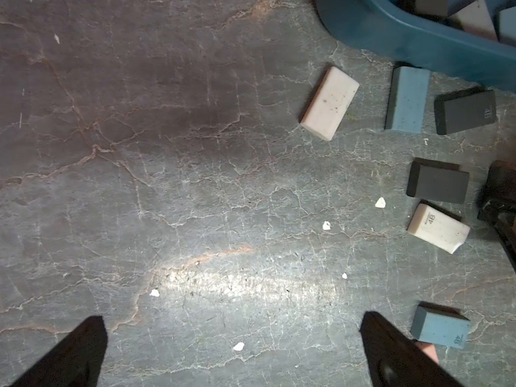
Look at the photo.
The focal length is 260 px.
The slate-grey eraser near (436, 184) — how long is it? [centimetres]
4.8 cm
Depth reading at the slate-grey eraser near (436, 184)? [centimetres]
20.7 cm
